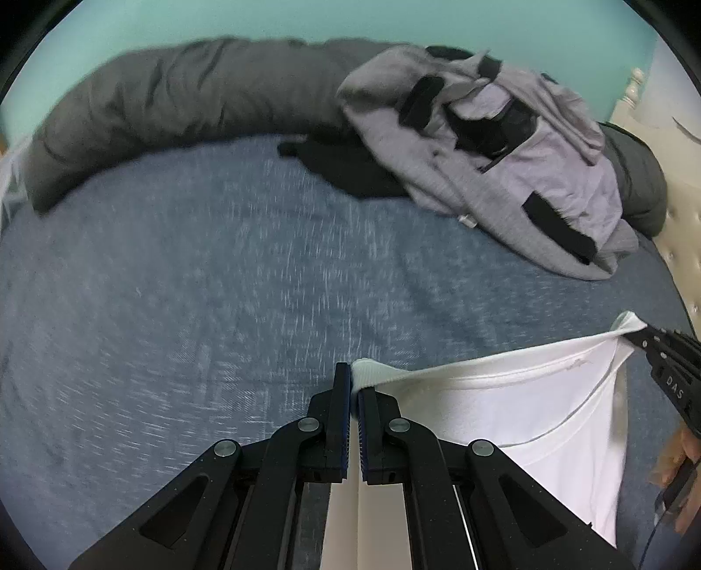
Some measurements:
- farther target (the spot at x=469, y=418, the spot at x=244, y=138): the spot at x=244, y=138
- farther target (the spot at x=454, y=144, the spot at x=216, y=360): the spot at x=454, y=144
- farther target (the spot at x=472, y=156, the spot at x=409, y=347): the spot at x=472, y=156
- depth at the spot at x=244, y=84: 29.9 centimetres
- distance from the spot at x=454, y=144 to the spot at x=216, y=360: 42.6 centimetres
